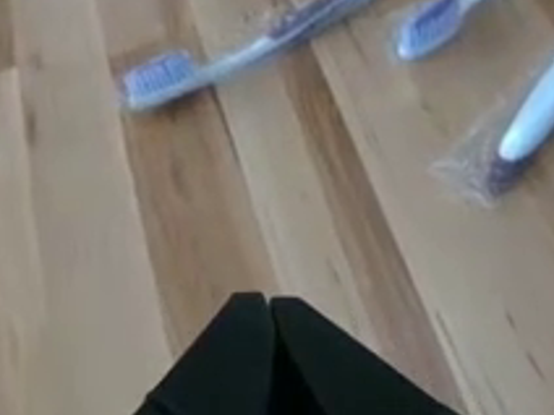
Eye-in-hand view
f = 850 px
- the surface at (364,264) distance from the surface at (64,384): 11.5 cm
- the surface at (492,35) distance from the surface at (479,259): 10.0 cm
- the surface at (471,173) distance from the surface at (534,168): 2.1 cm
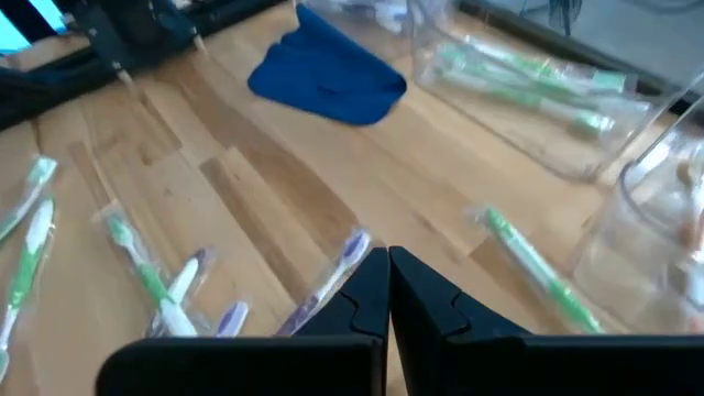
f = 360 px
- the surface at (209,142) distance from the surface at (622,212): 40.4 cm
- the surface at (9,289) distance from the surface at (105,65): 29.2 cm
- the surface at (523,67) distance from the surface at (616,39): 12.0 cm
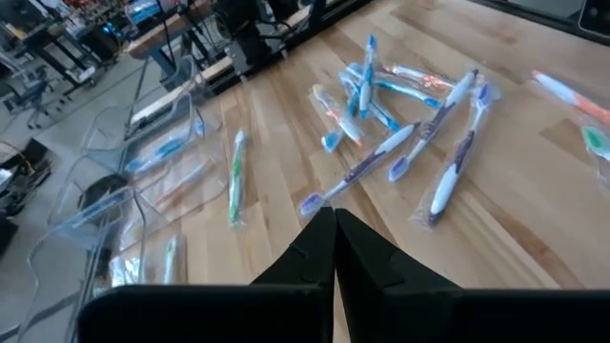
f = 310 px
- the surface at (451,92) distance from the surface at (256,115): 33.6 cm
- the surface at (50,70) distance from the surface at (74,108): 83.7 cm
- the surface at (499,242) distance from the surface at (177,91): 80.2 cm
